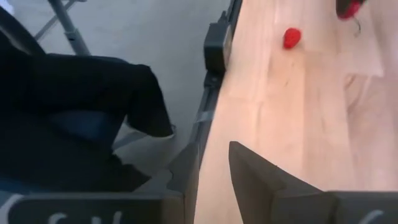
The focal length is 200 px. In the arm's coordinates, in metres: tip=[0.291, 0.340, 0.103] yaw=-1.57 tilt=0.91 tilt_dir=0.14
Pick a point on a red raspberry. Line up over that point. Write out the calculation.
Red raspberry: at (292, 37)
Where the gripper would land: (227, 187)
Offset right in the picture ≈ 0.105 m
Offset up in the picture ≈ 0.192 m
Picture right, in the arm's axes = (cos(yaw), sin(yaw)) = (cos(-1.57), sin(-1.57)) = (0.001, -1.000)
Picture up, in the arm's axes = (-sin(yaw), cos(yaw)) = (1.000, 0.001)
Move = offset right × picture right + offset up × picture up = 0.105 × (0.001, -1.000) + 0.192 × (1.000, 0.001) = (0.192, -0.105) m
Goal = tip + move = (0.291, 0.340) + (0.192, -0.105) = (0.483, 0.235) m
Distance to move = √(0.192² + (-0.105)²) = 0.219 m
Lined up already (within 0.02 m)? 0.219 ≥ 0.02, so no
